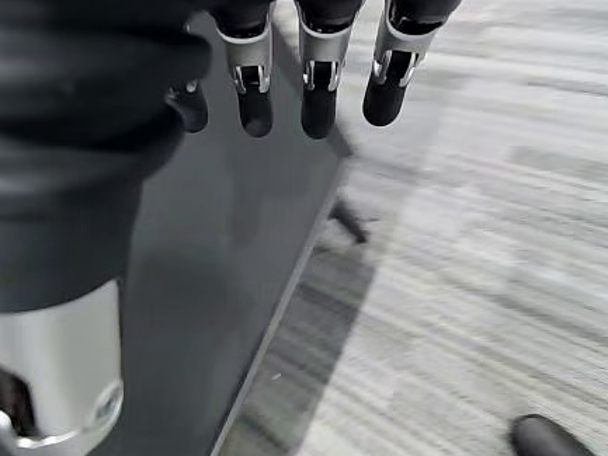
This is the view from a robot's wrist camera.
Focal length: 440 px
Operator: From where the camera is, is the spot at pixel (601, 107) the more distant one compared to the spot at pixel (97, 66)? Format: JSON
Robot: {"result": true}
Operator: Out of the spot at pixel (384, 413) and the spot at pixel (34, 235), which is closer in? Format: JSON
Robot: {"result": "spot at pixel (34, 235)"}
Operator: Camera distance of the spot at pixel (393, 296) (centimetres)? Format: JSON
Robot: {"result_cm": 68.6}
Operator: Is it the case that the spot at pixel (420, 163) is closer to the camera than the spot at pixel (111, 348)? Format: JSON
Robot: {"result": false}
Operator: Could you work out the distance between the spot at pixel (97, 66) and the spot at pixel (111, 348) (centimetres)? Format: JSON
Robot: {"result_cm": 4.8}
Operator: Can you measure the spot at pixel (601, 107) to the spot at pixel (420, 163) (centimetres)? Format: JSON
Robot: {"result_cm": 26.0}
